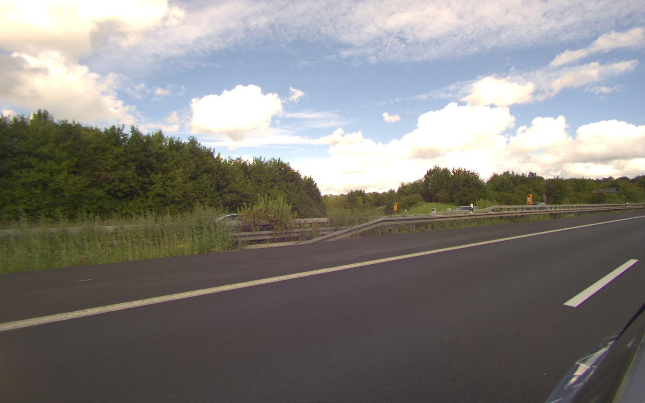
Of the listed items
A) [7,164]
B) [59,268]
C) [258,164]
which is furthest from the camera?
[258,164]

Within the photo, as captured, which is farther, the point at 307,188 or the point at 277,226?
the point at 307,188

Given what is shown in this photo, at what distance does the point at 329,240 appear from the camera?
11.4 m

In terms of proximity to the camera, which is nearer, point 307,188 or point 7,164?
point 7,164

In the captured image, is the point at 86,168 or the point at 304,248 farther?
the point at 86,168

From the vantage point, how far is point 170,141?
4731 cm

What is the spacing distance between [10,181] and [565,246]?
1648 inches

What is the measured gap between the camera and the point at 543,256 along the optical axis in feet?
28.6

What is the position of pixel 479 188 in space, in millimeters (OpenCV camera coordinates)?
(33824, -1732, 69694)

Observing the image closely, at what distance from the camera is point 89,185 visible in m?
37.8

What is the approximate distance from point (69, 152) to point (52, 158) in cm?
639

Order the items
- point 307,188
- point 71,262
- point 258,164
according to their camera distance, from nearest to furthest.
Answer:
point 71,262, point 258,164, point 307,188

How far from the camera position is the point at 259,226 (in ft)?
41.5

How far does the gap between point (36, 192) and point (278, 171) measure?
114 ft

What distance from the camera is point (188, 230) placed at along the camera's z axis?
10.7 metres

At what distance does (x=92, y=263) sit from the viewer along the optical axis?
7.55m

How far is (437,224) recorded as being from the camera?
17.3m

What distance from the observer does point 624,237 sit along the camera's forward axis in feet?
43.9

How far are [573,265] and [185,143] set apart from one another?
48.2 metres

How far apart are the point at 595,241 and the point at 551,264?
6078mm

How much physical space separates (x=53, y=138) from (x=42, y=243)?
34263 millimetres

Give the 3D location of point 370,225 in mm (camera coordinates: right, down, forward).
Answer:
(2222, 1151, 14097)

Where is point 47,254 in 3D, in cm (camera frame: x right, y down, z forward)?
(-654, 133, 806)
